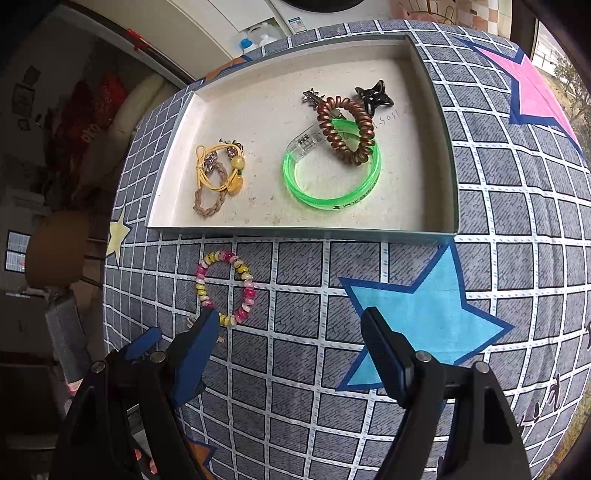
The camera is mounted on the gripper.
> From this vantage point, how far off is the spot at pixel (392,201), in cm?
Roughly 14.8 cm
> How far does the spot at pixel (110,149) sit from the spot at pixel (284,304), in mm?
Roughly 1242 mm
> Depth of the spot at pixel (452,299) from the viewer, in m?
Roughly 0.122 m
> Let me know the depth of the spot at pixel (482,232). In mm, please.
Roughly 117 mm
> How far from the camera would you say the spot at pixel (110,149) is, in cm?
Roughly 80.2 cm
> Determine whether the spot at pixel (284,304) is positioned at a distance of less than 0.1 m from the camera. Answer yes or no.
No
